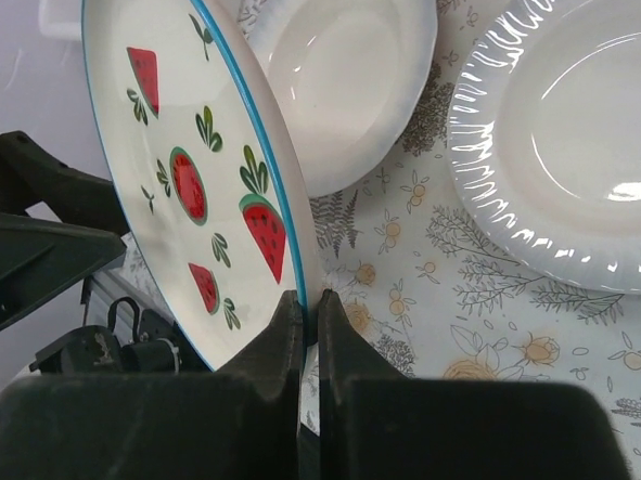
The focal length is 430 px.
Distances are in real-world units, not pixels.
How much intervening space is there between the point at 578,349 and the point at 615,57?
0.165 m

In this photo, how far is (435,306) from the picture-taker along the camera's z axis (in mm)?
310

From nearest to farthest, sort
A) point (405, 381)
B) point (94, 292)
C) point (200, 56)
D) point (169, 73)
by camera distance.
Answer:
point (405, 381) < point (200, 56) < point (169, 73) < point (94, 292)

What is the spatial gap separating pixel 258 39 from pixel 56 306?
1.928ft

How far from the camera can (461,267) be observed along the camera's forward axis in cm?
29.8

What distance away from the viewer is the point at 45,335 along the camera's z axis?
713mm

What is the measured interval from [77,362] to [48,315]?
35.7 cm

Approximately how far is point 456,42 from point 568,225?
0.160 meters

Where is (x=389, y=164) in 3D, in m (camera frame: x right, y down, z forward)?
(0.055, -0.060, 0.341)

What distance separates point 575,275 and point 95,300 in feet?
2.379

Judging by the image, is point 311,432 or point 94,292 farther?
point 94,292

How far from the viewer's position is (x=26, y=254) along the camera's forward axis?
224 millimetres

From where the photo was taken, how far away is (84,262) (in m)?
0.230

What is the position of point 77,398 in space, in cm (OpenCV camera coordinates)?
(-1.9, 1.3, 3.3)

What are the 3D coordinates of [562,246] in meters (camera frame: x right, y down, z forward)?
(0.129, 0.004, 0.227)

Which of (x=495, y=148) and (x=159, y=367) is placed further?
(x=159, y=367)

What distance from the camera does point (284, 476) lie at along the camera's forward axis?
0.060 meters

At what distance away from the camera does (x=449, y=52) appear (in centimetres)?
31.2

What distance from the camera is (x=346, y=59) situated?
363 millimetres

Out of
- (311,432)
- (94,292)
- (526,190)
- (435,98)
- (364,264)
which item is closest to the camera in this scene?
(311,432)

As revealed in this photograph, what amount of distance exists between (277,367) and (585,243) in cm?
20.5

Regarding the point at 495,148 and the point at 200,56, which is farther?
the point at 495,148

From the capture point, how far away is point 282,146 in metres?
0.116
